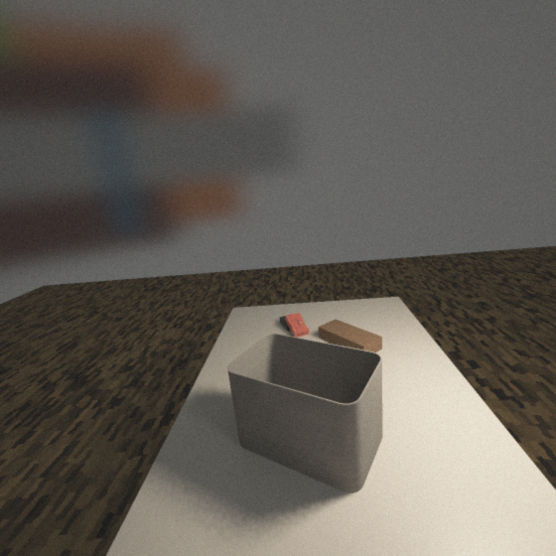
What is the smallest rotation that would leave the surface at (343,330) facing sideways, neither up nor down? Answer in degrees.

90

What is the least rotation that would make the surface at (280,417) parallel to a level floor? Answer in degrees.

90

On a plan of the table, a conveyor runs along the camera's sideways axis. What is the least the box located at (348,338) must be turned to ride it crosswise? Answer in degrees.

35

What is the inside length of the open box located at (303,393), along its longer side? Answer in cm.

28.8

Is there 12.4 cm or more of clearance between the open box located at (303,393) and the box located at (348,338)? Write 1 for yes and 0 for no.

1

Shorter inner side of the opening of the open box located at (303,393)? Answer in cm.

18.3

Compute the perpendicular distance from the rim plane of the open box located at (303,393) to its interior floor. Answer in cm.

19.3

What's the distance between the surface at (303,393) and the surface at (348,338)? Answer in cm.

52.8

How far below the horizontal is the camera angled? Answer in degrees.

17

